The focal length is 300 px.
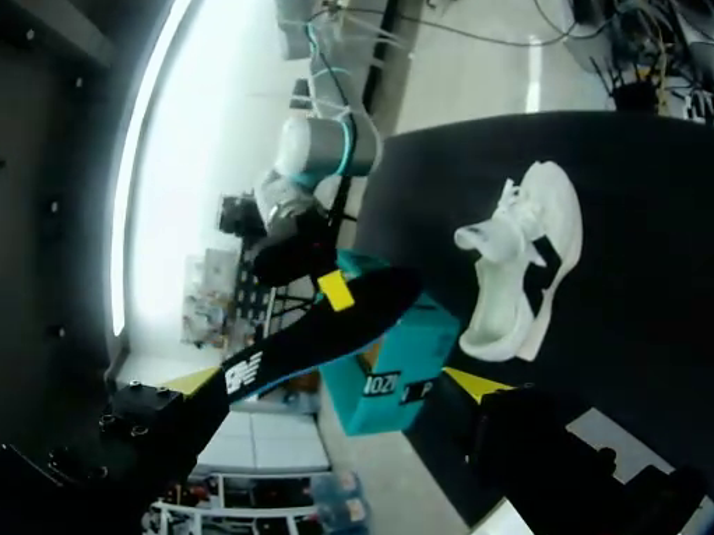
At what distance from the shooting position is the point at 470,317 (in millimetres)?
507

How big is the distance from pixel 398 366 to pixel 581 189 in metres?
0.416

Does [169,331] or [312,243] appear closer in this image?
[312,243]

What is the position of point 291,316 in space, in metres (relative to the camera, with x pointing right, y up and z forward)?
(-0.812, -0.612, 3.577)

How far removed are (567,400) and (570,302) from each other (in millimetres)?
134

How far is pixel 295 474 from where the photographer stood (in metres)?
2.440

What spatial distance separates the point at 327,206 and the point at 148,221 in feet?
6.822

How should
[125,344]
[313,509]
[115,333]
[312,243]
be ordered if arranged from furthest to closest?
[125,344], [115,333], [313,509], [312,243]

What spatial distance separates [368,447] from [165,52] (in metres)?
4.209

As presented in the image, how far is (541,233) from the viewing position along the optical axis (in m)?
0.326

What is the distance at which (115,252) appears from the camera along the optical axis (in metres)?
2.166

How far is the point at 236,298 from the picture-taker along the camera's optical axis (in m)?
2.842

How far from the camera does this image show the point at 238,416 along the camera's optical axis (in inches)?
113.04

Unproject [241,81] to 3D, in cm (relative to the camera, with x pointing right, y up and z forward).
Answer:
(-118.8, 196.6, 248.5)

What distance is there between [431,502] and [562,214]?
1.806m

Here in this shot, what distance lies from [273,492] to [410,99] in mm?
3950

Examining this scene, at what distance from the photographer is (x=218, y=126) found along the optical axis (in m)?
2.579

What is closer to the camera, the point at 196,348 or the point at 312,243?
the point at 312,243

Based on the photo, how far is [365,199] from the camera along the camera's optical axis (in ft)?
3.323

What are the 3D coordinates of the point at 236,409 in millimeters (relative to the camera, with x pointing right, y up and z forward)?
(-1382, -1691, 2973)

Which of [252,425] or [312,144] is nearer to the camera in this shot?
[312,144]

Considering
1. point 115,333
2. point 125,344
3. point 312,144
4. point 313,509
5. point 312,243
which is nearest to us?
point 312,243

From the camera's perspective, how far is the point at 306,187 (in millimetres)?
481
